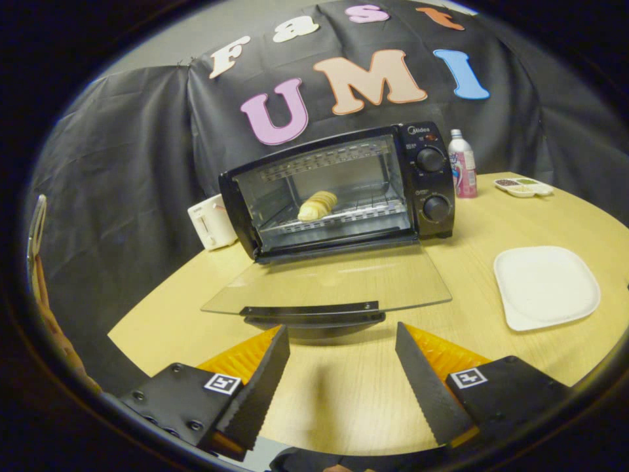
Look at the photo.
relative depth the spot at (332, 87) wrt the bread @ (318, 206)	275 millimeters.
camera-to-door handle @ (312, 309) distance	168 millimeters.
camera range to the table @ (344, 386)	134 millimeters.
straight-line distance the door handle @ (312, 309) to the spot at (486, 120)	918 millimeters.
